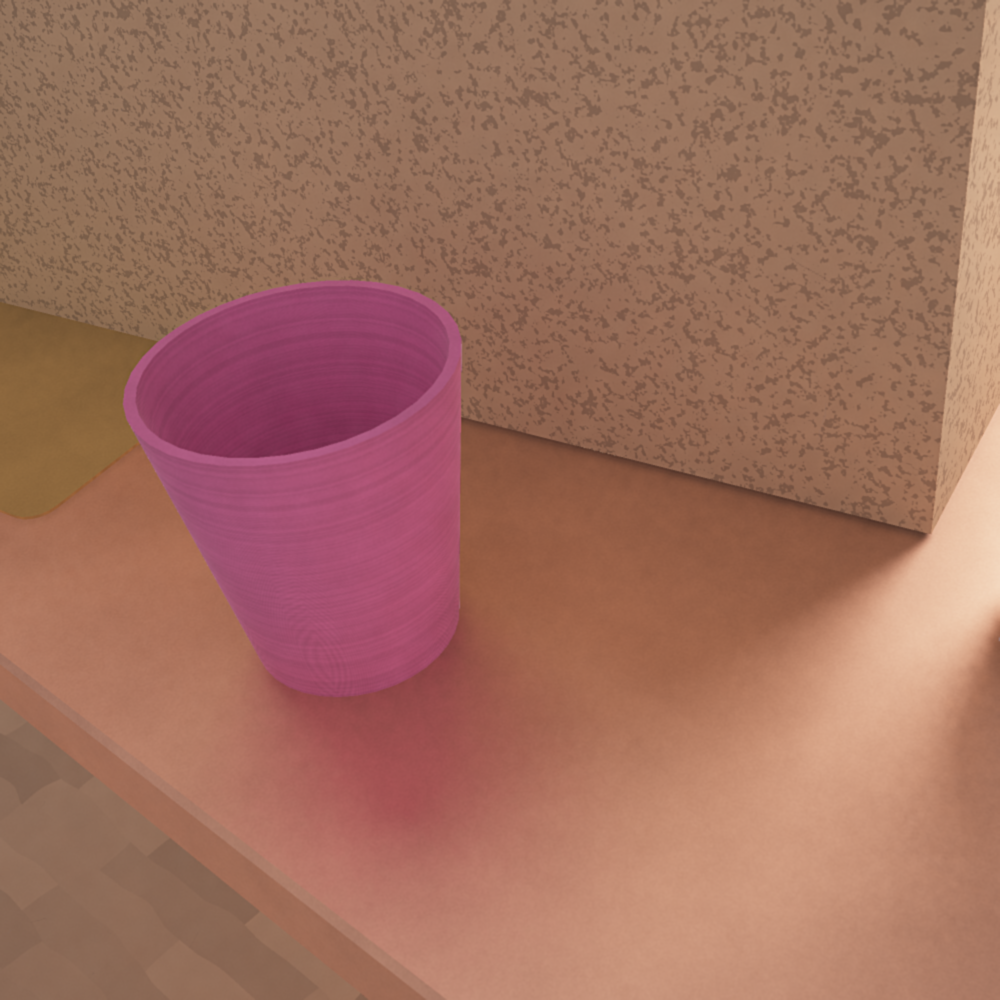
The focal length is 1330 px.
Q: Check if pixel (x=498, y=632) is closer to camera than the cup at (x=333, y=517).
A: no
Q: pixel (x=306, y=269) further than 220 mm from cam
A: yes
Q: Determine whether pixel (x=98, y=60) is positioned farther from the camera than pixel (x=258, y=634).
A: yes
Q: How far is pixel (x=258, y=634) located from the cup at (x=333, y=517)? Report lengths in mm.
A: Looks like 57 mm.
